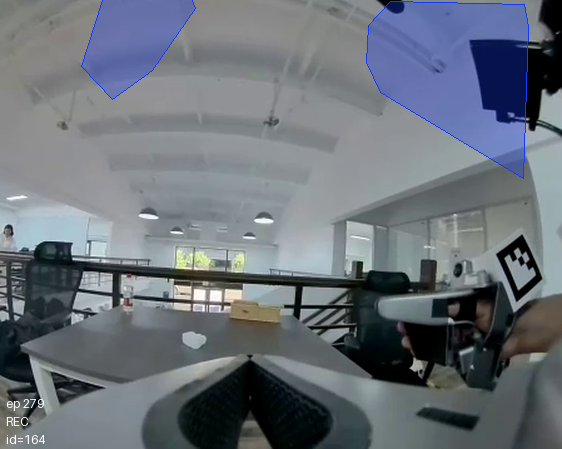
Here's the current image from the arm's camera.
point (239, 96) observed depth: 299cm
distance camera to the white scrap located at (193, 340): 56cm
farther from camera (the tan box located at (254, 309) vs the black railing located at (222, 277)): the black railing
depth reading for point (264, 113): 341cm
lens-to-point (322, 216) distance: 466cm
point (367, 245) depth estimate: 507cm
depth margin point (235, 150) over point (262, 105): 119cm
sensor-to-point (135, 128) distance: 309cm
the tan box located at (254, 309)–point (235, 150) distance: 418cm
